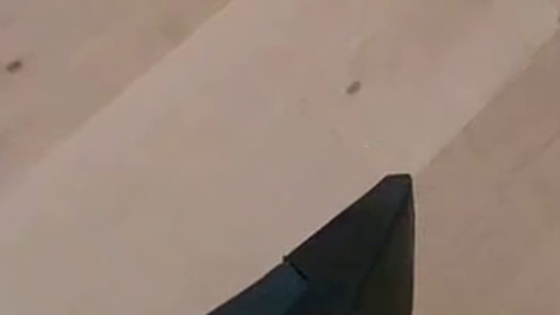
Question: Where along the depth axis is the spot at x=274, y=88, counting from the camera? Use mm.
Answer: Around 246 millimeters.

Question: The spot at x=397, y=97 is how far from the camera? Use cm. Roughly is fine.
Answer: Around 24 centimeters.

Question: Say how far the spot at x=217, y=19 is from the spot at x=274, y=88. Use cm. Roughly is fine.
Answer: Around 4 centimeters.

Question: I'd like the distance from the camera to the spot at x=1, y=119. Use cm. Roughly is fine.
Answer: Around 26 centimeters.

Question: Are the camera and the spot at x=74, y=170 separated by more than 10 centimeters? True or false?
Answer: True.

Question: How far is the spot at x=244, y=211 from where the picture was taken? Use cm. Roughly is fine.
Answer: Around 24 centimeters.

